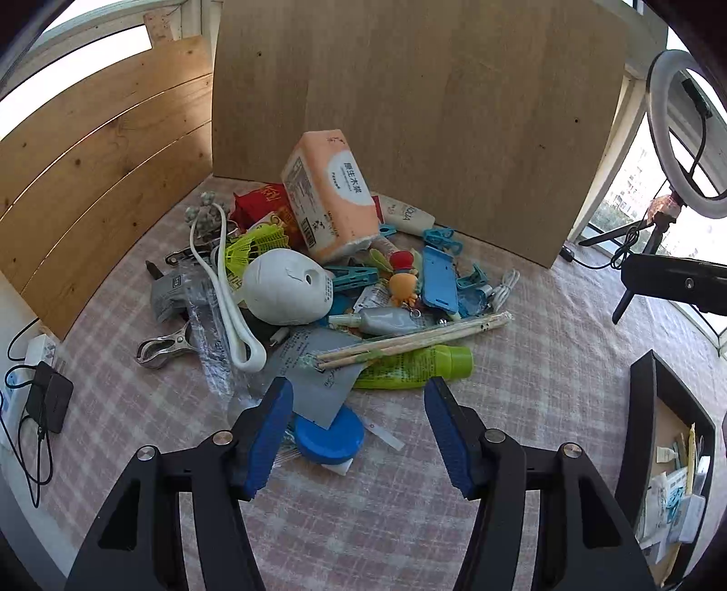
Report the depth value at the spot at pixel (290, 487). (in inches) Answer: 6.6 in.
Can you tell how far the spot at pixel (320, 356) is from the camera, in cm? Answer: 19.0 cm.
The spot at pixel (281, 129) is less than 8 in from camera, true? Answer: No.
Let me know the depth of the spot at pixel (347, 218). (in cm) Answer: 21.4 cm.
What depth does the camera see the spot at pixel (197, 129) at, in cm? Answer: 33.4 cm.
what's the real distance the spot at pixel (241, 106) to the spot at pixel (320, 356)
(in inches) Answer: 14.8 in.
